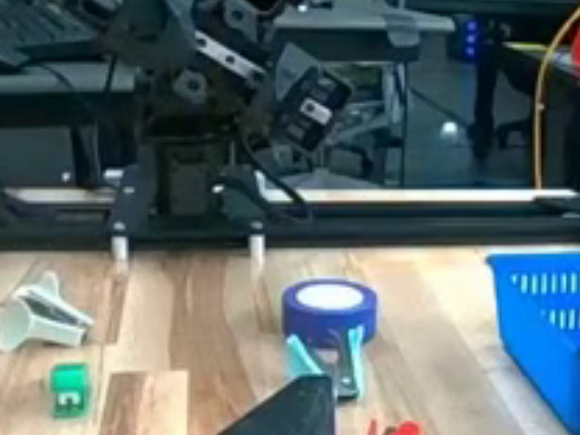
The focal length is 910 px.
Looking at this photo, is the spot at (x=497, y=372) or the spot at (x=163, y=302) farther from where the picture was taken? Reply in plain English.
My answer is the spot at (x=163, y=302).
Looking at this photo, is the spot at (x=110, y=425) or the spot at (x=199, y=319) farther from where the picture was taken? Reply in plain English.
My answer is the spot at (x=199, y=319).
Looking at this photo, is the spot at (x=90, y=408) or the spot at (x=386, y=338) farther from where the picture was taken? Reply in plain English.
My answer is the spot at (x=386, y=338).
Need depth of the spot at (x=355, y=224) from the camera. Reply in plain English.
I'd estimate 0.82 m.
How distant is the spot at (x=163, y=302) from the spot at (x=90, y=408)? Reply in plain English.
My estimate is 0.15 m.
